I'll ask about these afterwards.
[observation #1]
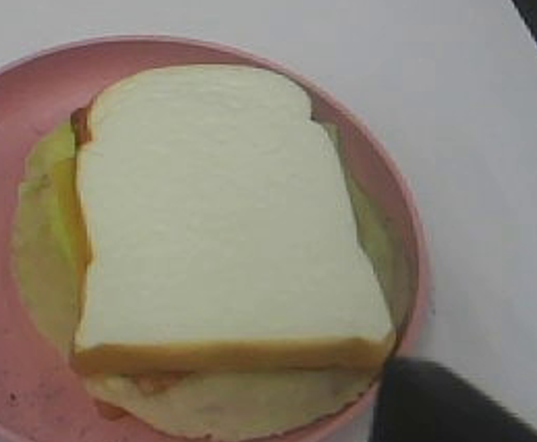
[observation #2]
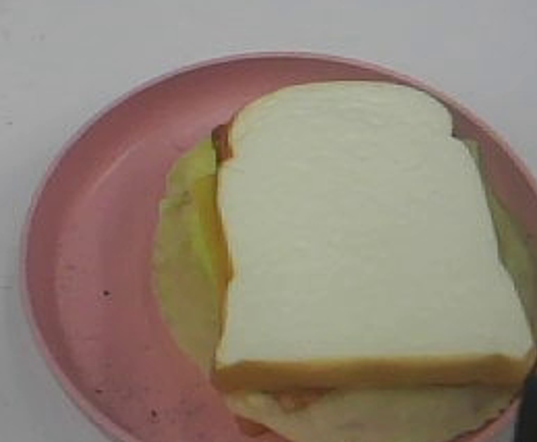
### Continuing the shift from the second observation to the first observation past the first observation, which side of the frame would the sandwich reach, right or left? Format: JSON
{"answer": "left"}

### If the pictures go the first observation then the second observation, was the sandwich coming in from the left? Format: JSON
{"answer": "yes"}

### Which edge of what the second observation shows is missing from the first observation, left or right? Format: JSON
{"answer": "left"}

